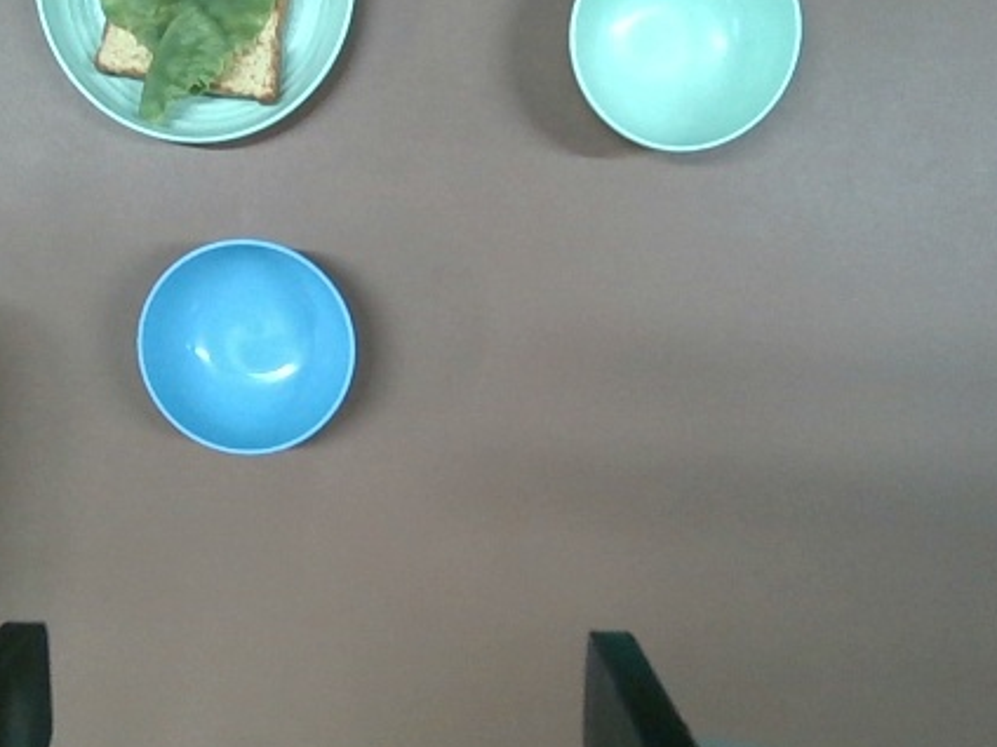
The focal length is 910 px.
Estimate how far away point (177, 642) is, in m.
0.649
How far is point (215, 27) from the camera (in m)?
0.548
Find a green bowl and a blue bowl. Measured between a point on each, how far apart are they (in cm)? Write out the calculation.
Green bowl: pixel (685, 31), depth ≈ 56.9 cm
Blue bowl: pixel (245, 327), depth ≈ 60.1 cm
Gap in the image plane ≈ 33.6 cm
Depth gap = 60.1 − 56.9 = 3.2 cm
Straight-line distance = √(gap in the image plane² + depth gap²) = √(33.6² + 3.2²) = 33.8 cm
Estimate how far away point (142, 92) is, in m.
0.566
